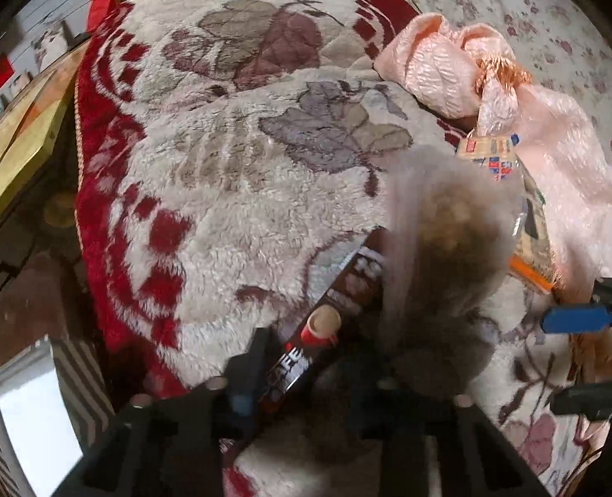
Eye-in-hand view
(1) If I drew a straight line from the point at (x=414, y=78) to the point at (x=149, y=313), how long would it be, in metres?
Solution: Somewhere around 0.328 m.
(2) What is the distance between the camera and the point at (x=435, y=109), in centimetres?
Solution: 23.6 cm.
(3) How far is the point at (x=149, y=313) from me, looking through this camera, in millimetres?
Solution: The point at (x=149, y=313) sits about 122 mm away.
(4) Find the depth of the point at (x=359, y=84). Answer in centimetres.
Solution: Depth: 21.7 cm.
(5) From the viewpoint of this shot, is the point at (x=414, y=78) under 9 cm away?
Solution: No
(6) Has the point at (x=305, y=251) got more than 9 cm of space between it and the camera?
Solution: Yes
